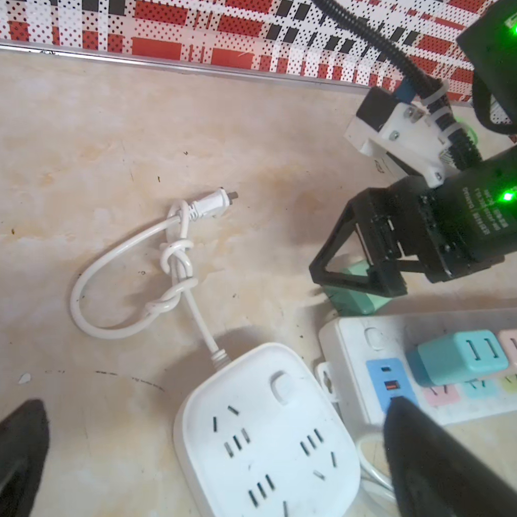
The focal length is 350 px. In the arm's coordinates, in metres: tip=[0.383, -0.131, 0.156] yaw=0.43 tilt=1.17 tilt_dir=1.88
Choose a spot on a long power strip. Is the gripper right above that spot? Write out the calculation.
Long power strip: pixel (349, 355)
Going straight down, the gripper lands at: (144, 478)
Offset right in the picture ≈ 0.140 m
Offset up in the picture ≈ 0.070 m
Picture right, in the arm's axes = (cos(yaw), sin(yaw)) = (cos(0.43), sin(0.43)) = (0.909, 0.417)
Picture up, in the arm's axes = (-sin(yaw), cos(yaw)) = (-0.417, 0.909)
Move = offset right × picture right + offset up × picture up = 0.140 × (0.909, 0.417) + 0.070 × (-0.417, 0.909) = (0.098, 0.122) m
New position = tip + move = (0.383, -0.131) + (0.098, 0.122) = (0.481, -0.009) m
Length of the move = √(0.098² + 0.122²) = 0.156 m
Lined up (within 0.02 m)? 0.156 ≥ 0.02, so no
